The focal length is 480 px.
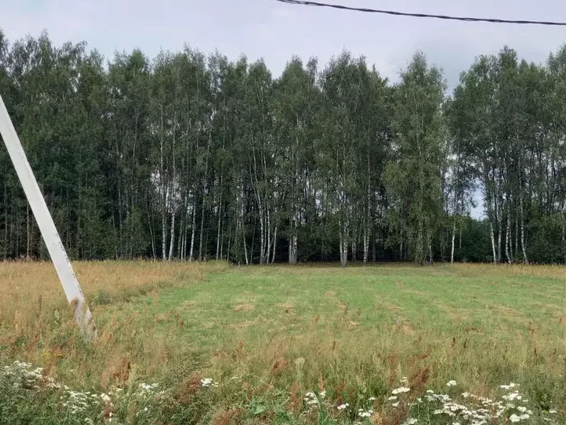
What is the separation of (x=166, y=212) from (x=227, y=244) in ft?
19.7

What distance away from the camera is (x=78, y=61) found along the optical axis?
42214mm

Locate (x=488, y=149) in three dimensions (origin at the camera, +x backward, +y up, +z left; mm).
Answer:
(-40175, 5527, -17916)

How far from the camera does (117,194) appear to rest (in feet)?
140

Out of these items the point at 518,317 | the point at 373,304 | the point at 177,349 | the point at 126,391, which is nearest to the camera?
the point at 126,391

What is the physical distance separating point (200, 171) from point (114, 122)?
876 centimetres

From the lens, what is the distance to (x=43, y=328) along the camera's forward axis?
23.8ft

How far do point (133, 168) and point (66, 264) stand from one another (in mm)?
34264

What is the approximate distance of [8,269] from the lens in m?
19.6

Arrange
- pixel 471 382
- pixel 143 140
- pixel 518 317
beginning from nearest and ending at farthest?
pixel 471 382
pixel 518 317
pixel 143 140

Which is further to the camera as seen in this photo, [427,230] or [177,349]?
[427,230]

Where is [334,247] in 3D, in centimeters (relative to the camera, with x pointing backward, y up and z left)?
(-4331, -317, -479)

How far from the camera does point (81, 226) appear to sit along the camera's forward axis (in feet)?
127

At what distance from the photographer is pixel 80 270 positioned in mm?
19951

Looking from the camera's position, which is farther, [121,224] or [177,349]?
[121,224]

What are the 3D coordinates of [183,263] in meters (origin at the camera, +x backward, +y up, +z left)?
(-29.24, -3.08, 5.98)

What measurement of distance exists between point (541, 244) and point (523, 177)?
670 cm

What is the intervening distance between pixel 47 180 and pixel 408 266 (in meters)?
28.0

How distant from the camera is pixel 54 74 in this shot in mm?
39521

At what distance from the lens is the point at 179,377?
376cm

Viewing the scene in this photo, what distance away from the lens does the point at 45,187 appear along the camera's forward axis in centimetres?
3826

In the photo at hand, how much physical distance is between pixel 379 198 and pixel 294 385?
4081 cm

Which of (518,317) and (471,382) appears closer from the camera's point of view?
(471,382)
